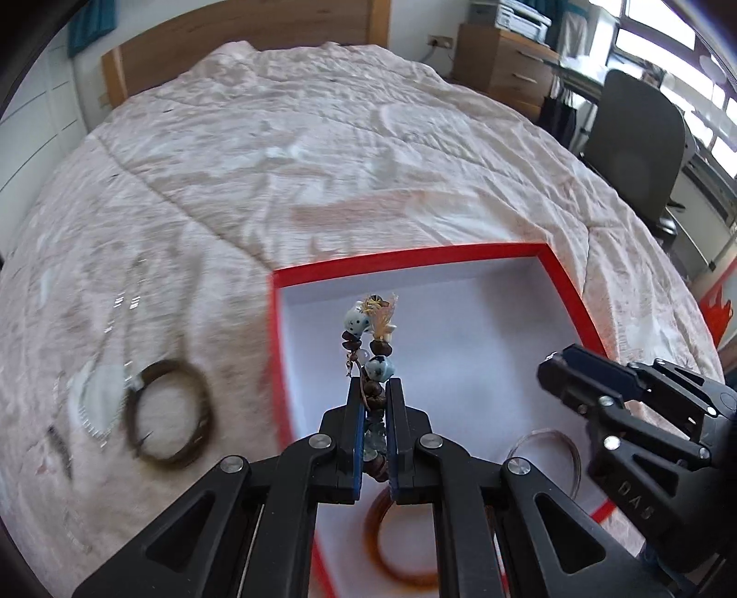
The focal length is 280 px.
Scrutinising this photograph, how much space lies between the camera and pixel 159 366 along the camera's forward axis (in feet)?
0.497

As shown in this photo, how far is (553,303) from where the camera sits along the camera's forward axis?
0.194 m

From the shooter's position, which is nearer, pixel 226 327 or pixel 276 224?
pixel 226 327

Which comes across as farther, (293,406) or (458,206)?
(458,206)

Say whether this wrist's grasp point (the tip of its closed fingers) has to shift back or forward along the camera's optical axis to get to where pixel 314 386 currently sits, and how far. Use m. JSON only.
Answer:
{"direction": "forward", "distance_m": 0.034}

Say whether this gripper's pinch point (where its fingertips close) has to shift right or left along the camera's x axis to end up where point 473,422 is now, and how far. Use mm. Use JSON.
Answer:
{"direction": "right", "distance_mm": 62}

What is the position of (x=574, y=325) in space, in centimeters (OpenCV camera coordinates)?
(15.1, 0.9, 17.6)

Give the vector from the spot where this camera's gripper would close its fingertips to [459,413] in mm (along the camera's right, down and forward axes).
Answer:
(53, 27, 32)

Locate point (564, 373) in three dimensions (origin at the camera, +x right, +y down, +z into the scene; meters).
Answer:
(0.100, 0.032, 0.123)

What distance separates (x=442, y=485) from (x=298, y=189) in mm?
278

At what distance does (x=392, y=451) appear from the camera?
78 millimetres

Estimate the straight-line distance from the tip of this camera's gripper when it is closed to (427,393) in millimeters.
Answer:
52

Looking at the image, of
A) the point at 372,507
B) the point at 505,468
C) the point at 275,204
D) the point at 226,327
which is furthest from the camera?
the point at 275,204

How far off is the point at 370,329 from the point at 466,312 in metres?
0.109

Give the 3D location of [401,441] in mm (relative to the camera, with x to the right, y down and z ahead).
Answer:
(8, 39, 79)

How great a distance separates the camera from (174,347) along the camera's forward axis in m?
0.161

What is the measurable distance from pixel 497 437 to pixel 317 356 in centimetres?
12.6

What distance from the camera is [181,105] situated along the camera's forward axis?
53.5cm

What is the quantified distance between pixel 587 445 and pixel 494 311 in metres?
0.130

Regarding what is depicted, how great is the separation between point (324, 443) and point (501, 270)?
18.8cm

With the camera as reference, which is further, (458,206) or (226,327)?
(458,206)

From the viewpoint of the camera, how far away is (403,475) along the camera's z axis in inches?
2.72

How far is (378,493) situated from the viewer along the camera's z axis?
132 millimetres

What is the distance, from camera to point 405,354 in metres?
0.179

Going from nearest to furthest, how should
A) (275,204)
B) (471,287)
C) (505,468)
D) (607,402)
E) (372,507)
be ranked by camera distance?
(505,468) < (607,402) < (372,507) < (471,287) < (275,204)

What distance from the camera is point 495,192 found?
286 mm

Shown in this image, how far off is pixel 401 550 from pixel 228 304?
193 mm
